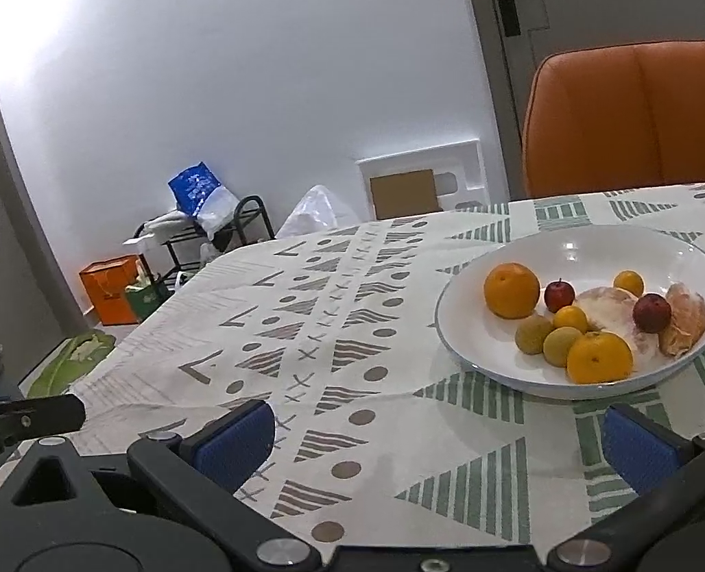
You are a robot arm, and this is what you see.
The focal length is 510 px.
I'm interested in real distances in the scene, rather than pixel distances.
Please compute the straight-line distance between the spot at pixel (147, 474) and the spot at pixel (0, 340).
About 288.0 cm
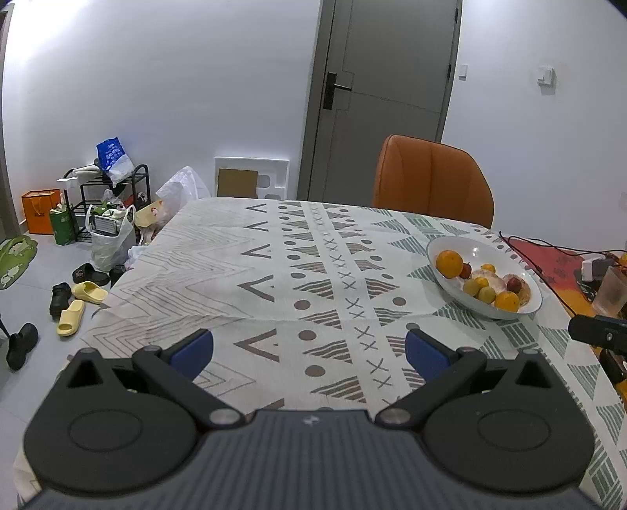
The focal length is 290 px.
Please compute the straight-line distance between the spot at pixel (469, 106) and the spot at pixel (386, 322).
About 163.1 cm
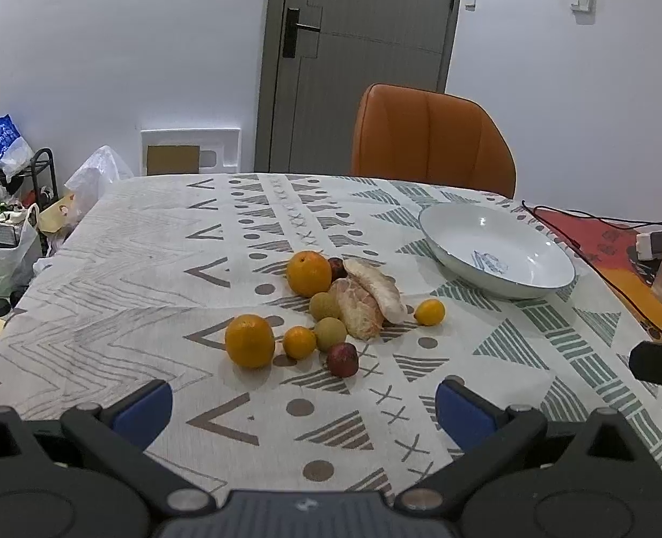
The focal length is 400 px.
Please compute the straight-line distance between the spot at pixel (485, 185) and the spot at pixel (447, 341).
About 75.6 cm
